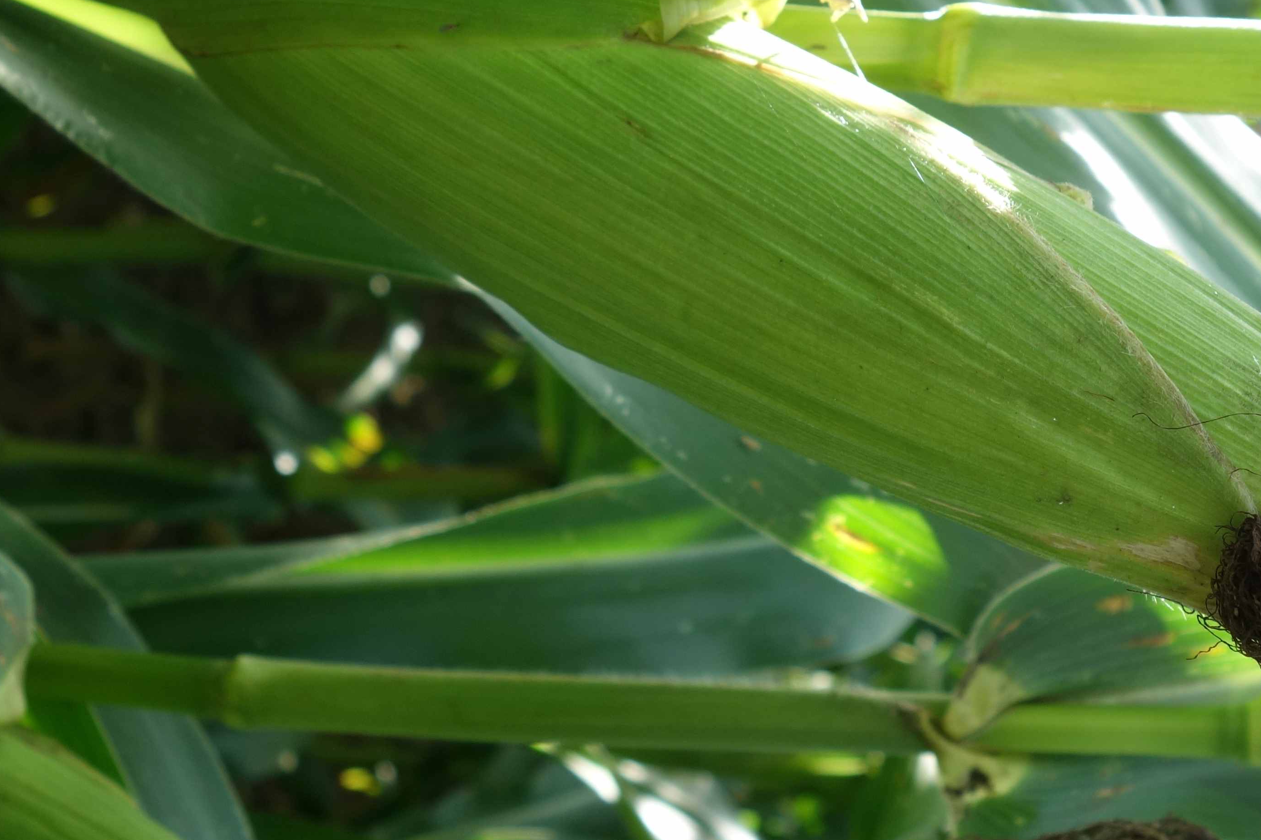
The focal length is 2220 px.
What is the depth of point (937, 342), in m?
0.280
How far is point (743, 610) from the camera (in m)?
0.509
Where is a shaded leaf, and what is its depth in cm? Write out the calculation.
Location: (517, 595)
Edges: (113, 588), (899, 610)
Apparent size = sqrt((899 - 113)^2 + (610 - 588)^2) = 786 px
True size ≈ 17.9 cm
Distance from the camera = focal length * true size / apparent size = 2220 * 17.9 / 786 = 50.6 cm
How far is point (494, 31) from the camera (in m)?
0.290
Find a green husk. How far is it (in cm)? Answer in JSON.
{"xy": [874, 294], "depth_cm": 28.1}
